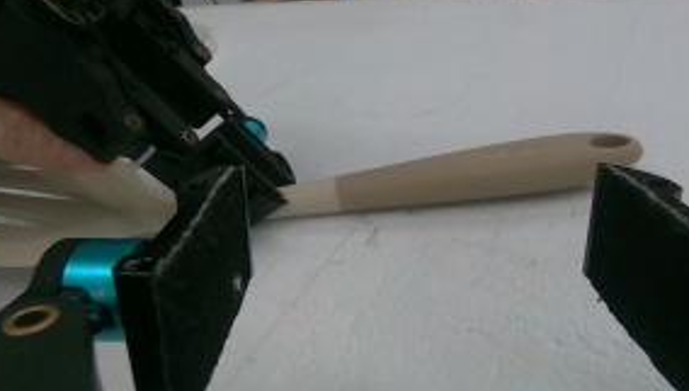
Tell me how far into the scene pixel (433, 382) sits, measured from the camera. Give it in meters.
I'd say 0.15 meters.
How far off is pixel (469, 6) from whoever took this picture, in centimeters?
About 40 centimeters.
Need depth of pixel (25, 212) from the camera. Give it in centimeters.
Around 24 centimeters.
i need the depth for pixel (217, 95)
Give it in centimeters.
Depth: 22 centimeters.
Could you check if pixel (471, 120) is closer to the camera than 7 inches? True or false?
false
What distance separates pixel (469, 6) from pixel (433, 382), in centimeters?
Around 33 centimeters.
